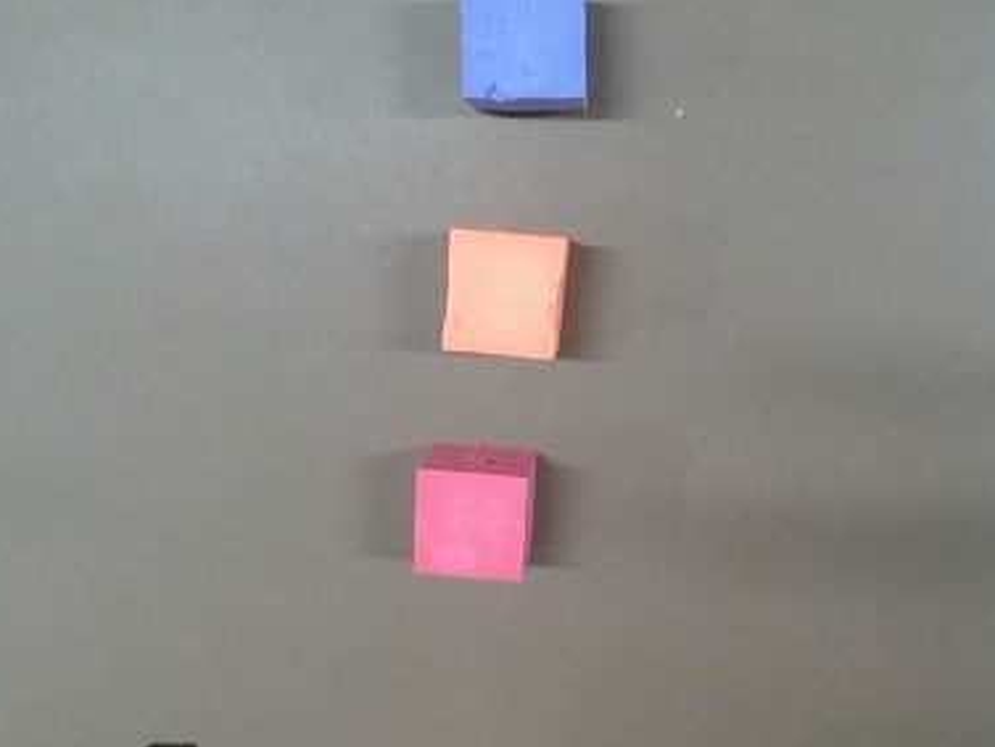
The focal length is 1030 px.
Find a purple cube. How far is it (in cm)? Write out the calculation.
Location: (526, 40)
Edges: (460, 43), (587, 43)
Size in pixels = 587 − 460 = 127 px
Real size ≈ 6.2 cm
Depth = focal length × real size / size in pixels = 1030 × 6.2 / 127 = 50.3 cm
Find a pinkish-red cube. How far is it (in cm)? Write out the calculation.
Location: (476, 513)
Edges: (416, 509), (534, 516)
Size in pixels = √((534 − 416)² + (516 − 509)²) = 118 px
Real size ≈ 6.3 cm
Depth = focal length × real size / size in pixels = 1030 × 6.3 / 118 = 55.0 cm
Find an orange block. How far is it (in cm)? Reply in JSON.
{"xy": [510, 291], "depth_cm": 52.1}
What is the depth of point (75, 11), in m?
0.557
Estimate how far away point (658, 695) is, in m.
0.625
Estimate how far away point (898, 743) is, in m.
0.625
